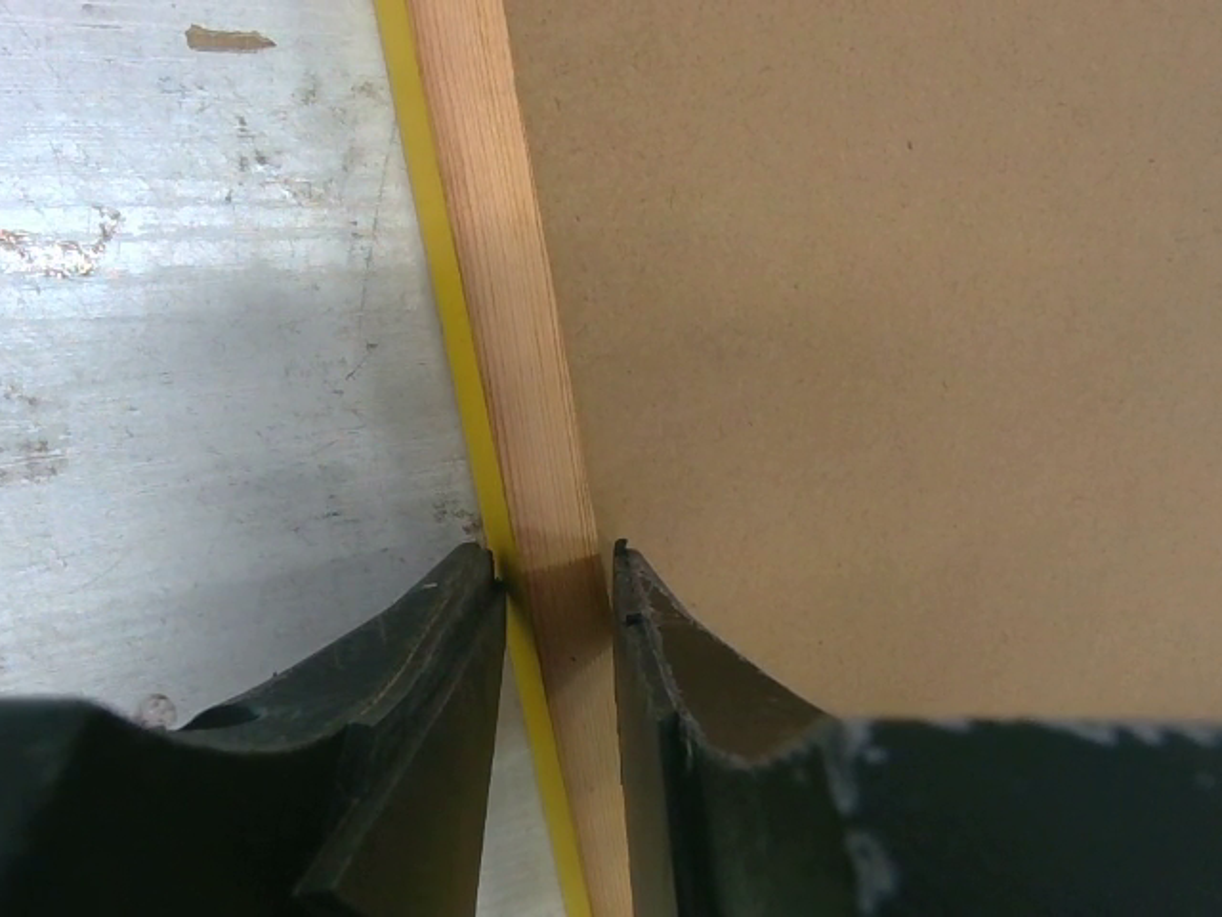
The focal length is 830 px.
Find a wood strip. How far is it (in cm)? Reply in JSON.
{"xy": [463, 46], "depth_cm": 13.0}
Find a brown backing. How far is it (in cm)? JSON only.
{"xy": [974, 239], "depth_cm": 18.2}
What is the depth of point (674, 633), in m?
0.099
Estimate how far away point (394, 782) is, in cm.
7.0
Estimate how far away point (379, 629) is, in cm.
10.0
